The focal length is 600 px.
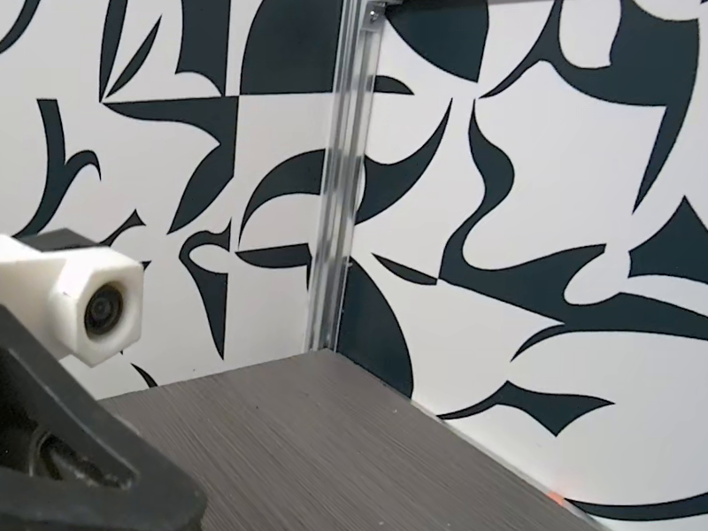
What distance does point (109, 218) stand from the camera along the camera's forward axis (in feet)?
2.036

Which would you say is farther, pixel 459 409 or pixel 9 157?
pixel 459 409

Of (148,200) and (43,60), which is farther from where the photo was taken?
(148,200)

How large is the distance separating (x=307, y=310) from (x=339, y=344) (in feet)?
0.207

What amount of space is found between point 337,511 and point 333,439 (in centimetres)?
10.6

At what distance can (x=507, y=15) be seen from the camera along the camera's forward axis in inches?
25.72

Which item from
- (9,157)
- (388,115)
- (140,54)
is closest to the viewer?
(9,157)

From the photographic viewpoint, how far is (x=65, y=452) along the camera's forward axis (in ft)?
0.422

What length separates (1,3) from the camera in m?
0.501

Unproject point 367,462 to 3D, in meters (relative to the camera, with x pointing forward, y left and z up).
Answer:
(0.575, -0.010, -0.174)

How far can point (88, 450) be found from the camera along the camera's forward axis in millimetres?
122

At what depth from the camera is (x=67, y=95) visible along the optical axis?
0.561m

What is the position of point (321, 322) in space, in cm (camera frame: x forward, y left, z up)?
(84.1, 4.9, -7.5)

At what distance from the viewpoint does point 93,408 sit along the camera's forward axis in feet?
0.414

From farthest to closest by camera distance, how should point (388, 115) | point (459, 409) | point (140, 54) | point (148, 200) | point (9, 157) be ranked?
point (388, 115) > point (459, 409) > point (148, 200) > point (140, 54) > point (9, 157)

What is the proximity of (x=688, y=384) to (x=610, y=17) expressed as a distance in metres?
0.276

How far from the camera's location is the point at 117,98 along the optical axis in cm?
59.6

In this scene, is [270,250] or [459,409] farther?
[270,250]

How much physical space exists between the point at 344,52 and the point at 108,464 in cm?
70.1

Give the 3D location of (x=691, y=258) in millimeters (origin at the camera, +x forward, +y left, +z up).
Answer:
(554, -235, -2)

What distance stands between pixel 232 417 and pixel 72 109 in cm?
33.9

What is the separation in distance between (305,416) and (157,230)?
0.849ft

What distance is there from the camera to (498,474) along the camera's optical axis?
0.599 meters
